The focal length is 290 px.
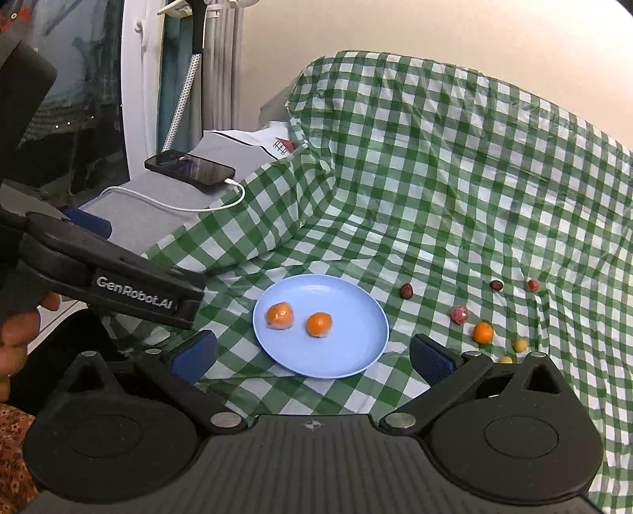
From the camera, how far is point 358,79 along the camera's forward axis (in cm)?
65.6

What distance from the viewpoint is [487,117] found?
0.565 metres

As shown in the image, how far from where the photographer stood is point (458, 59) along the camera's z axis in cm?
61.8

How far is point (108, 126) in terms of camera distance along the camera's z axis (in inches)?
52.09

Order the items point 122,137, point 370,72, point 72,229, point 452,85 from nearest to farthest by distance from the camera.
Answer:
point 72,229
point 452,85
point 370,72
point 122,137

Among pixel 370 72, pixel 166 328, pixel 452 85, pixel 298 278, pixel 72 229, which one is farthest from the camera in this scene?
pixel 370 72

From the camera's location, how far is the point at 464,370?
0.253 ft

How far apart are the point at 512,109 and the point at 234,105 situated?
0.975 metres

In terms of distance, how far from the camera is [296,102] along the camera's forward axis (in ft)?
2.420

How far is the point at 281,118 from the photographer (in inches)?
30.61

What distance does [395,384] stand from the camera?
377mm

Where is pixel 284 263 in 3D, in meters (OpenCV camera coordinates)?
(-0.056, -0.002, 0.556)

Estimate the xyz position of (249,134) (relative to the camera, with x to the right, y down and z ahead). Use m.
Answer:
(-0.143, -0.285, 0.596)

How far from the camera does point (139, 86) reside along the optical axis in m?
0.825

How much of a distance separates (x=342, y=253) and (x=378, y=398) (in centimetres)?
31.6

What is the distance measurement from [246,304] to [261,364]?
0.115 meters

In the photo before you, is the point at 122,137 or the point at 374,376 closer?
the point at 374,376

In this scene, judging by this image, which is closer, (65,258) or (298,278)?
(65,258)

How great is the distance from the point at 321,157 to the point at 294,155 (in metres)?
0.185

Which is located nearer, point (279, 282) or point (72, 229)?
point (72, 229)

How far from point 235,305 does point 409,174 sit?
51.3 cm

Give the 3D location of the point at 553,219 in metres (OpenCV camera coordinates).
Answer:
(0.608, -0.114, 0.564)

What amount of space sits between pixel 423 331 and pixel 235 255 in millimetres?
331
